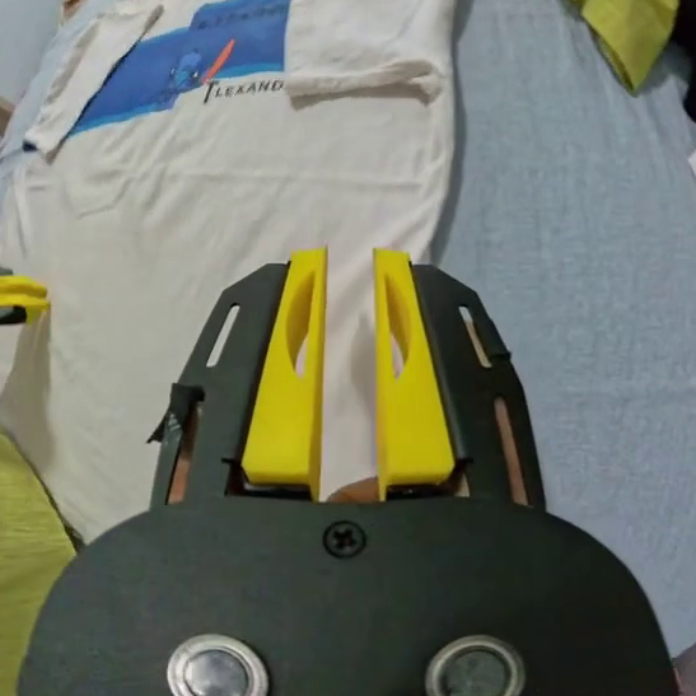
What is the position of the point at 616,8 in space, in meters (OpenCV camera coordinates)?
(0.208, -0.239, 0.132)

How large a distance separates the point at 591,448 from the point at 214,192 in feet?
1.06

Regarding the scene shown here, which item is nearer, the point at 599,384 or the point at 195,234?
the point at 599,384

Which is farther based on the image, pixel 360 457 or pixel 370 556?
pixel 360 457

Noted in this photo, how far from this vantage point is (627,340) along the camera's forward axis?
0.18 metres

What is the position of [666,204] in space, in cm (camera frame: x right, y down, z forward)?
(22.2, -8.5, 17.0)

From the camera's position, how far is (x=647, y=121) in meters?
0.17

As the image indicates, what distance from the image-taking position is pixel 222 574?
0.158 feet

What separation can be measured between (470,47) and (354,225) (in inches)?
7.17

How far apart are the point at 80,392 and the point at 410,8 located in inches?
18.22

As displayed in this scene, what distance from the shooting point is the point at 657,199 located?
0.563 ft

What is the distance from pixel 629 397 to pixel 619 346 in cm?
3.3

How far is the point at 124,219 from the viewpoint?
27.6 centimetres

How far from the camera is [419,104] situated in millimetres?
211

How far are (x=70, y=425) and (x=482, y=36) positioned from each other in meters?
0.52

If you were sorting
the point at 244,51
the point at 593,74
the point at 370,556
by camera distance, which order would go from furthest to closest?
the point at 244,51 > the point at 593,74 > the point at 370,556

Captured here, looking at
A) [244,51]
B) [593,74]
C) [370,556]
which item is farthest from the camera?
[244,51]

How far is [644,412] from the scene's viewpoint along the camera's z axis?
0.18 meters

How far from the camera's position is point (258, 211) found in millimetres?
240

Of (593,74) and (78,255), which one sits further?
(78,255)

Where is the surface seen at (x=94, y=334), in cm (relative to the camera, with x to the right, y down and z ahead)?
(-23.2, -0.2, 28.0)

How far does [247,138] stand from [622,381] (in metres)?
0.32

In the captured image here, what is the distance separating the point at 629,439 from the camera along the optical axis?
0.18 m
